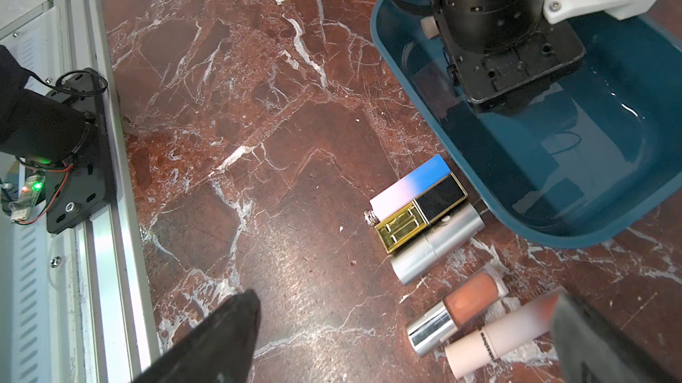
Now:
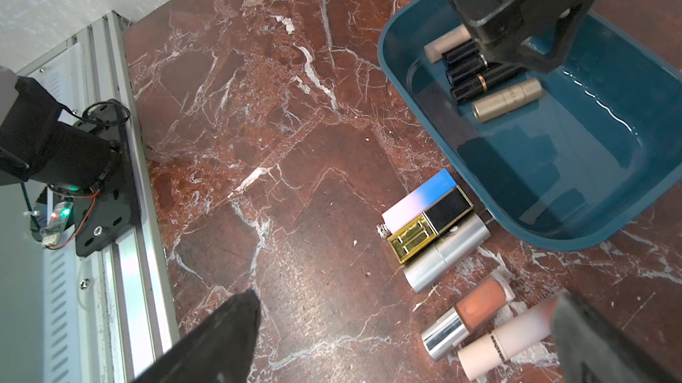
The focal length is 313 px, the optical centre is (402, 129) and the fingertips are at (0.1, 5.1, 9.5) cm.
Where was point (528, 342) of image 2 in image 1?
[520, 341]
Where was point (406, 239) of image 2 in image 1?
[395, 227]
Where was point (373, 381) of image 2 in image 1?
[354, 374]
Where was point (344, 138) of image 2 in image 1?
[333, 118]
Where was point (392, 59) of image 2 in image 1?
[386, 35]
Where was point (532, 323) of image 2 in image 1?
[525, 321]
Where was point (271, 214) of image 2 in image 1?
[253, 196]
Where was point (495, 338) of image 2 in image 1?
[485, 335]
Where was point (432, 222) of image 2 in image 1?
[423, 211]
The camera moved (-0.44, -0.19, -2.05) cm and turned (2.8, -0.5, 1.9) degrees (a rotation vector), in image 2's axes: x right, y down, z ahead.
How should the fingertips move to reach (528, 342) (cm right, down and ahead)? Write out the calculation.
Same point in image 1: (520, 341)
Lens distortion: small
Without the rotation = (520, 341) rotated by (-2.8, 0.5, -1.9) degrees = (535, 361)
Disparity in y = 361 - 342 = 19 px
Pixels from centre = 361 - 129 = 232 px
Depth = (focal length × move down - pixels from centre × move ahead) / disparity = (313 × (-0.19) - 232 × (-2.05)) / 19 = (-59.47 - (-475.6)) / 19 = 416.13 / 19 = 21.9 cm
Right of the camera ≈ 8.8 cm
Down from the camera ≈ 14.0 cm
From the fingertips = (right, down, depth) - fingertips = (8.8, 14.0, 21.9) - (0.1, 5.1, 9.5) = (8.7, 8.9, 12.4) cm
Would closing now pinch that exact spot? no
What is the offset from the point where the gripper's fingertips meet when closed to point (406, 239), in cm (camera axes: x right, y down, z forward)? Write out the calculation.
Same point in image 1: (395, 227)
Lens distortion: small
Without the rotation = (395, 227) rotated by (-2.8, 0.5, -1.9) degrees = (401, 244)
Disparity in x = 401 - 406 = -5 px, too small to triangulate
Depth ≈ 26.2 cm
Right of the camera ≈ 0.3 cm
Down from the camera ≈ 8.6 cm
From the fingertips = (right, down, depth) - fingertips = (0.3, 8.6, 26.2) - (0.1, 5.1, 9.5) = (0.2, 3.5, 16.7) cm
Would closing now pinch that exact spot? no
